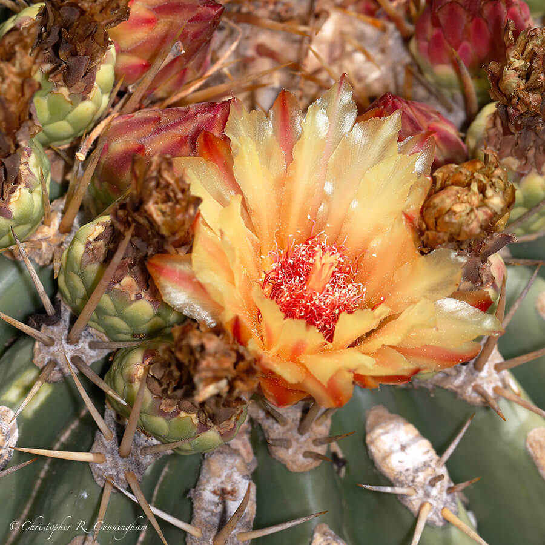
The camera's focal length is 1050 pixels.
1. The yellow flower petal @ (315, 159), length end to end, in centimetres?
3.2 centimetres, roughly.
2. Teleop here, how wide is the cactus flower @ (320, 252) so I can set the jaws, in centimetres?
Looks like 5.6 centimetres.
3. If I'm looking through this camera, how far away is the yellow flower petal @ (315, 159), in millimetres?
Estimated at 191 millimetres.
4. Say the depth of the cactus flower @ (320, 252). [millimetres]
It's about 190 millimetres away.
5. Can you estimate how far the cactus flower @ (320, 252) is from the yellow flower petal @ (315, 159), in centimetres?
The distance is about 1.7 centimetres.
